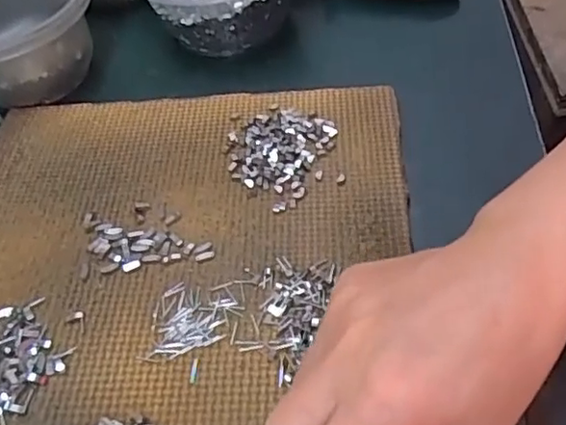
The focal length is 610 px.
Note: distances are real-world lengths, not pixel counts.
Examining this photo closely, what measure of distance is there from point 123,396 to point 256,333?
0.067m

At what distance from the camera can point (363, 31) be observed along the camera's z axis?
487 millimetres

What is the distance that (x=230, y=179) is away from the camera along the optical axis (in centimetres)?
36.6

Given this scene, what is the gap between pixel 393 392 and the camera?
7.81 inches

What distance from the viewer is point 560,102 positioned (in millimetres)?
424

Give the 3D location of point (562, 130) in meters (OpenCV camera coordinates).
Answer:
(0.204, -0.059, 0.430)

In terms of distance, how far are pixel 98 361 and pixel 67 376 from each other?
1.5cm

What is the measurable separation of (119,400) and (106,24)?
31.1 centimetres

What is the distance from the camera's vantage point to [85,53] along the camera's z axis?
17.34 inches

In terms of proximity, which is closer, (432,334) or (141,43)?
(432,334)

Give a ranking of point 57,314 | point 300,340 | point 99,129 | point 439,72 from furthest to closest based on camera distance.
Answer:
point 439,72 → point 99,129 → point 57,314 → point 300,340

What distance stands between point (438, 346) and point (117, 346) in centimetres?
17.1

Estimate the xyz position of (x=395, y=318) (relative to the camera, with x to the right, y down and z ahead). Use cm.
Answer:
(3.9, 3.7, 21.3)

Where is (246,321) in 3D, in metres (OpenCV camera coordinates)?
(-0.018, 0.053, 0.306)

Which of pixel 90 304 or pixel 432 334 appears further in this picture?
pixel 90 304

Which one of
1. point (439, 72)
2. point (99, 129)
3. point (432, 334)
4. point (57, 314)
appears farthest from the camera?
point (439, 72)

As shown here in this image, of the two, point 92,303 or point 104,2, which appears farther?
point 104,2

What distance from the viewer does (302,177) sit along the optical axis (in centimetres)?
35.8

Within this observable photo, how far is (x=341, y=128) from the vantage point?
1.241ft

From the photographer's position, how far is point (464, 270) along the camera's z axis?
0.734ft

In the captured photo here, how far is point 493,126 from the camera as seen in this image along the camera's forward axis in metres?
0.427

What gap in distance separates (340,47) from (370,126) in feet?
0.436
